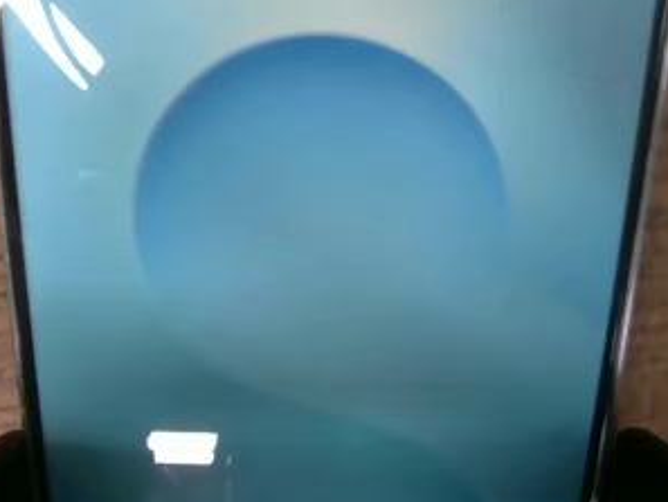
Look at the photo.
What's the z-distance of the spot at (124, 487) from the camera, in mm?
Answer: The spot at (124, 487) appears at a camera distance of 89 mm.
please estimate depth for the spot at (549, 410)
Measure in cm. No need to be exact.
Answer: In camera coordinates, the spot at (549, 410) has a depth of 9 cm.
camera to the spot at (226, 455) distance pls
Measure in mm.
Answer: Along the camera's viewing axis, the spot at (226, 455) is 87 mm out.
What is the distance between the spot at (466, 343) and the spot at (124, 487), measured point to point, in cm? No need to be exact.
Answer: A string stretched from the spot at (466, 343) to the spot at (124, 487) would measure 4 cm.
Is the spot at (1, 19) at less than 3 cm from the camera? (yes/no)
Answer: no
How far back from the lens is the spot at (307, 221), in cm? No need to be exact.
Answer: Measured from the camera, the spot at (307, 221) is 8 cm away.
